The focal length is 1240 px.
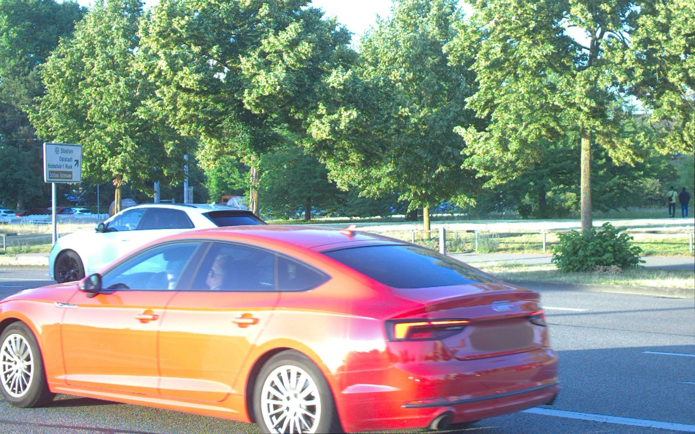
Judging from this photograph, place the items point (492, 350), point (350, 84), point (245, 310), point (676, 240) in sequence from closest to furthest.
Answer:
point (492, 350) → point (245, 310) → point (350, 84) → point (676, 240)

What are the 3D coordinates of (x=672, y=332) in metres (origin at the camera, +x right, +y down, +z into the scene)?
(4.21, 1.53, 15.95)

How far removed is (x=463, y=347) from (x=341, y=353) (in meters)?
0.77

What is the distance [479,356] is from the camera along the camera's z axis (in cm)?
675

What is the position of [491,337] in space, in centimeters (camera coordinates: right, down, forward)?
(81, 69, 684)

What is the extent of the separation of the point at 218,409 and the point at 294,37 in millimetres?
24646

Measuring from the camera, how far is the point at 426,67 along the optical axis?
38514mm

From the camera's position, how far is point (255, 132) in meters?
33.5

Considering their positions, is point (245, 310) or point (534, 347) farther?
point (245, 310)

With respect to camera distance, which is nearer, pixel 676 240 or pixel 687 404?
pixel 687 404

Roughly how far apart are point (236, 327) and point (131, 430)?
1311 millimetres

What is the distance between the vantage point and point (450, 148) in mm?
38250

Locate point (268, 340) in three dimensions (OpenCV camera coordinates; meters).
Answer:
(-0.47, 0.77, 7.52)

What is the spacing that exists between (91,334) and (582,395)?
353cm

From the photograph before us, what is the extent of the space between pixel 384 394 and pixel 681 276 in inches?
793

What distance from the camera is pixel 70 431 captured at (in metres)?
8.39

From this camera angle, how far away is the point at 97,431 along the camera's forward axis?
8.52 metres

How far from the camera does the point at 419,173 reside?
38.4 metres

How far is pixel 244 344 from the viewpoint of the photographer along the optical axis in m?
7.64

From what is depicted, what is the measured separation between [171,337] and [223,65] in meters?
25.0

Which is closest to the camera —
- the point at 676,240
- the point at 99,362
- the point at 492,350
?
the point at 492,350

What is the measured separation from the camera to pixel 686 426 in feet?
29.2

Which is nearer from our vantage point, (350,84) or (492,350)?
(492,350)
